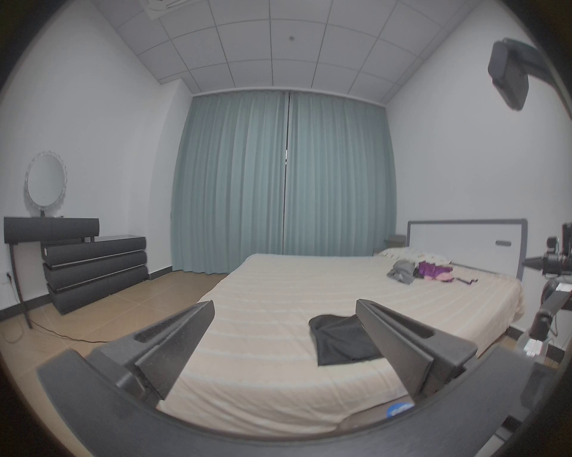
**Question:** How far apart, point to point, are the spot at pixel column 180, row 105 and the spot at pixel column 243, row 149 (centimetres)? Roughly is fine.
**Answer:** 132 centimetres

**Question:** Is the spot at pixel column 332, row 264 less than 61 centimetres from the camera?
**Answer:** no

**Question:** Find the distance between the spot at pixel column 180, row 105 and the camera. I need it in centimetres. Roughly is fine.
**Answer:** 168 centimetres

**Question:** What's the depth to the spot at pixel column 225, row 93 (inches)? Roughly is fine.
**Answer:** 76 inches

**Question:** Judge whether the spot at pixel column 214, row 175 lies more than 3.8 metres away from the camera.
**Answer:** no

